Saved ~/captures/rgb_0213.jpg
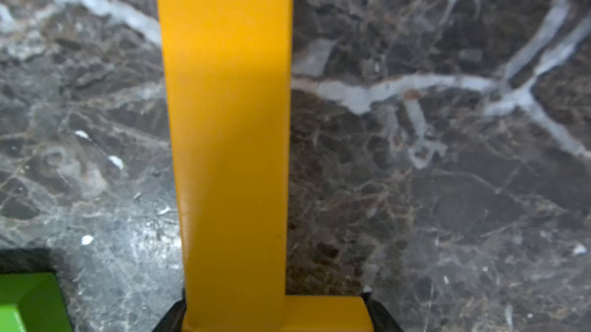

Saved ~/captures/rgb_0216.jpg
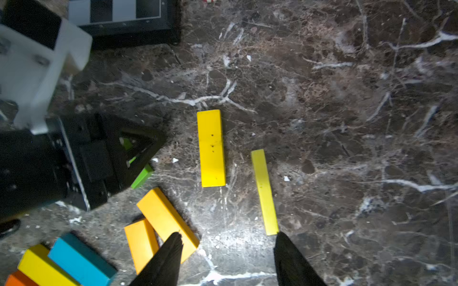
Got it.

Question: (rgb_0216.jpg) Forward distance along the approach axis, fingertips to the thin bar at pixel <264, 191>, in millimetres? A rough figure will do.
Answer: roughly 95 millimeters

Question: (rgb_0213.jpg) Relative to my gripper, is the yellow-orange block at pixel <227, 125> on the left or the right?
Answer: left

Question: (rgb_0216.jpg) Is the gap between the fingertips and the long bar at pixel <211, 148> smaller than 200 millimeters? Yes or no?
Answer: yes

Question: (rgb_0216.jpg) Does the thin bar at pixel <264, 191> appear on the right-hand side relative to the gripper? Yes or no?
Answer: yes

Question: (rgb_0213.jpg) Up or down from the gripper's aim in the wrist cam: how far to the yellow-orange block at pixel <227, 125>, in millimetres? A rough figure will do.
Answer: up by 67 millimeters

